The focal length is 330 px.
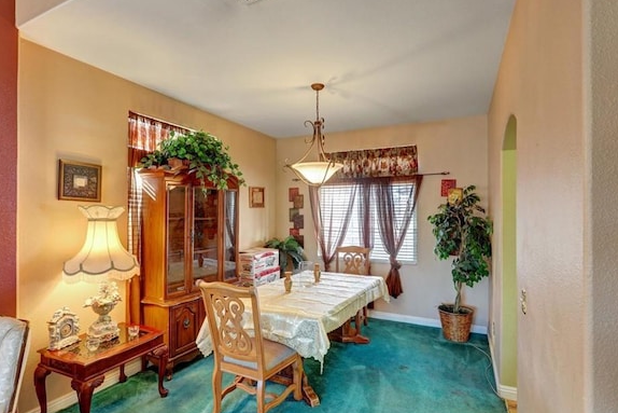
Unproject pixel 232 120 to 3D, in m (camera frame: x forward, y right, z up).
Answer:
(4.23, -0.99, 1.11)

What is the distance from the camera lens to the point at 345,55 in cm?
245

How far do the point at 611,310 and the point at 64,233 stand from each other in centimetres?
312

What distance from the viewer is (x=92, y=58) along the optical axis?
2567mm

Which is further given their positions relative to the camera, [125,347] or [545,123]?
[125,347]

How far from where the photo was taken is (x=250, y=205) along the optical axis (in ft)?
15.0

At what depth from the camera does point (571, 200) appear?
95 cm

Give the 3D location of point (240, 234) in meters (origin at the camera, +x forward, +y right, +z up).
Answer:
(4.37, -0.91, -0.37)

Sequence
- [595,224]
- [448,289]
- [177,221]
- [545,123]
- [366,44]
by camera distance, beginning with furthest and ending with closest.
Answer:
[448,289], [177,221], [366,44], [545,123], [595,224]

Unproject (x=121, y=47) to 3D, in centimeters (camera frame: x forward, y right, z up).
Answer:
(239, -137, 115)

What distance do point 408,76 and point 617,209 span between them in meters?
2.32

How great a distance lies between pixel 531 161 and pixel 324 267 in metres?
3.55

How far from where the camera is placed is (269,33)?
2.18 m

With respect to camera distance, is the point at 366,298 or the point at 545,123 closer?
the point at 545,123

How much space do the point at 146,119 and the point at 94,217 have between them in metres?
1.19

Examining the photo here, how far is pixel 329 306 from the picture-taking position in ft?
8.18

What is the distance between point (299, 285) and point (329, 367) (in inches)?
32.1

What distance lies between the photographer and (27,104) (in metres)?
2.31

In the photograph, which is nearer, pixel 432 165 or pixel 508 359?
pixel 508 359

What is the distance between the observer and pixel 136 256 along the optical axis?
9.78 ft

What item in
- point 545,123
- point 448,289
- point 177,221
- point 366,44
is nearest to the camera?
point 545,123

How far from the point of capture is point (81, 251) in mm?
2408

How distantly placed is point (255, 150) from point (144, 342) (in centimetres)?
299
